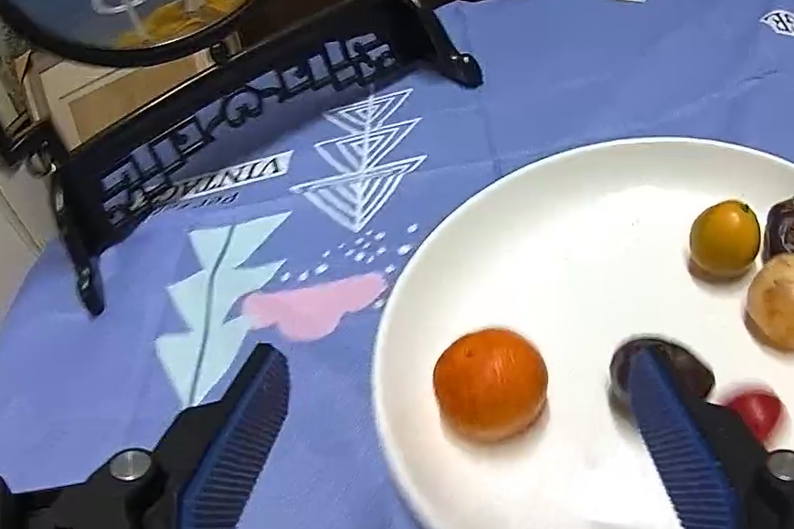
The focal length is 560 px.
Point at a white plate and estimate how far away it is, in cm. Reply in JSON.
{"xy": [569, 254], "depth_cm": 29.6}
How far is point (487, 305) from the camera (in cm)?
27.7
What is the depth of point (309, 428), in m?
0.255
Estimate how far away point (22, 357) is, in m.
0.335
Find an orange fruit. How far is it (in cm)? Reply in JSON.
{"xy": [489, 377], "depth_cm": 20.5}
